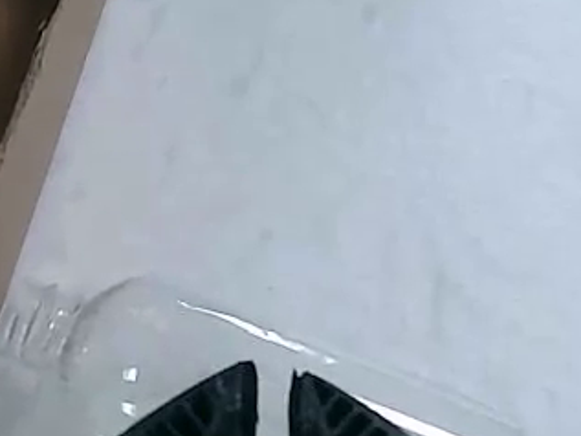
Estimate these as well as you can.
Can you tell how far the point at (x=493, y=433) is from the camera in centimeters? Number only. 20.5
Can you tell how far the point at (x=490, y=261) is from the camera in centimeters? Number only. 23.9
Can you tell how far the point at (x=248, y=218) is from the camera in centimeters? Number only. 23.1
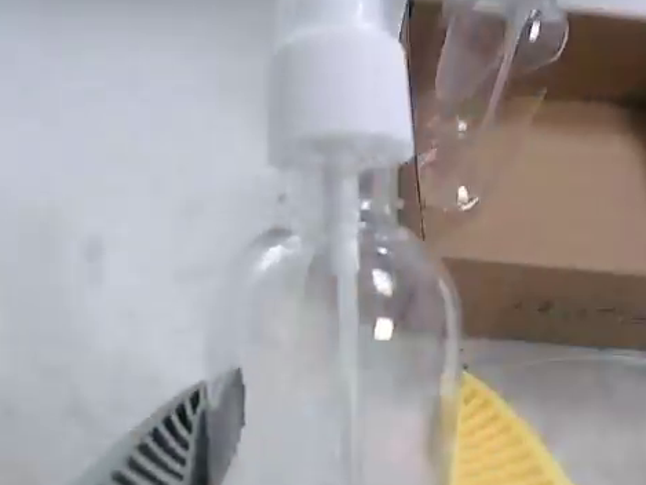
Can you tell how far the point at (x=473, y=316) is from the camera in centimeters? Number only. 24.2
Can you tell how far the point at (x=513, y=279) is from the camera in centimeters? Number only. 22.4
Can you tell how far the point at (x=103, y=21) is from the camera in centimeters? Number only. 36.7
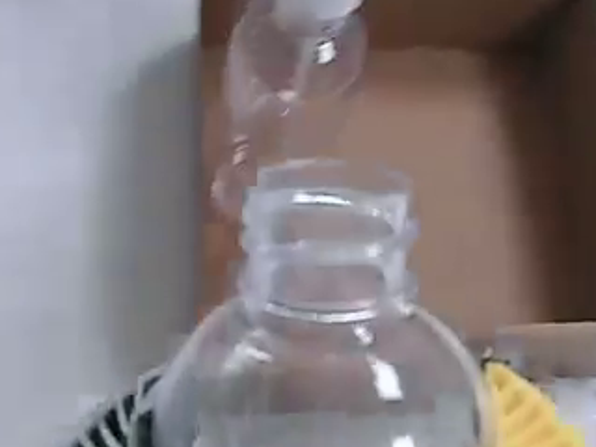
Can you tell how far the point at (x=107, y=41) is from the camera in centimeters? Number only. 34.7
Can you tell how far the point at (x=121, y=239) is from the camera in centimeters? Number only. 30.8
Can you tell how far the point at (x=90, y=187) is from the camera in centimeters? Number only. 31.6
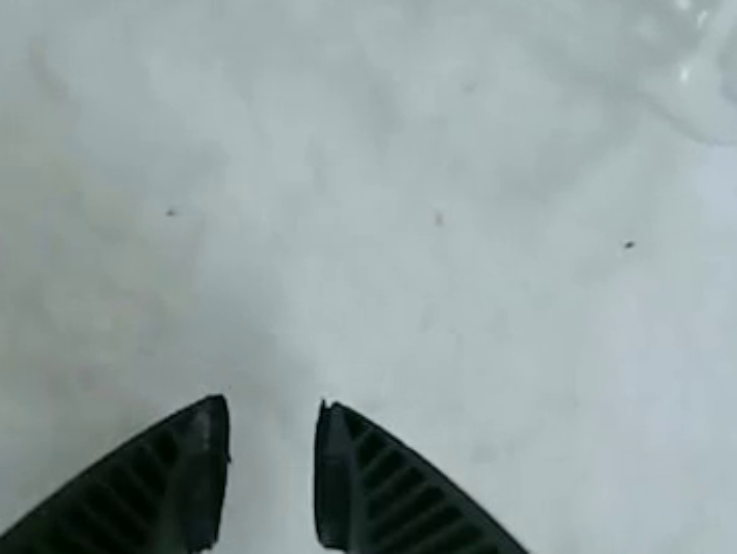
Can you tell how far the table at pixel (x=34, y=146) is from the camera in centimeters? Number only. 13.2
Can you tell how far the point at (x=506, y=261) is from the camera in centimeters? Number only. 14.7
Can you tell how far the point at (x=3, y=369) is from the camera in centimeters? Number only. 13.3
